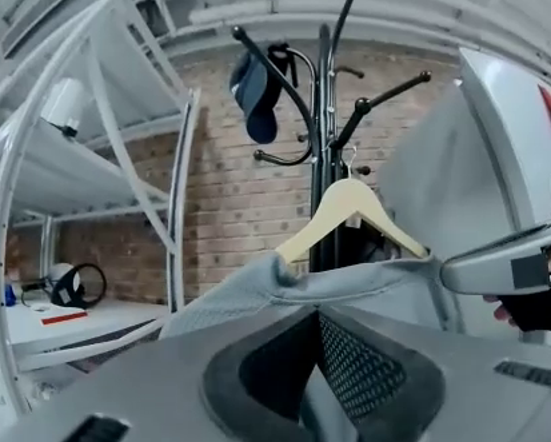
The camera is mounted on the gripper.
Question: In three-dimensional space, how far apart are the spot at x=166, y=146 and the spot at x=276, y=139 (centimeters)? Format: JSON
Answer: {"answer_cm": 59.7}

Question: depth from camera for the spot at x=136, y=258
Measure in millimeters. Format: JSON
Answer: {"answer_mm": 906}

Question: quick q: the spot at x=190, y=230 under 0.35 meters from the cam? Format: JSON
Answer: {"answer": false}

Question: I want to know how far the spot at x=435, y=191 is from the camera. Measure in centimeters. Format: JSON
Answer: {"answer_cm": 39.3}

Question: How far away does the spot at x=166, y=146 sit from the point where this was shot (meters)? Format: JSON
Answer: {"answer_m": 0.991}

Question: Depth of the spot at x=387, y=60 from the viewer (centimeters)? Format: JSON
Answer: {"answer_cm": 92.8}

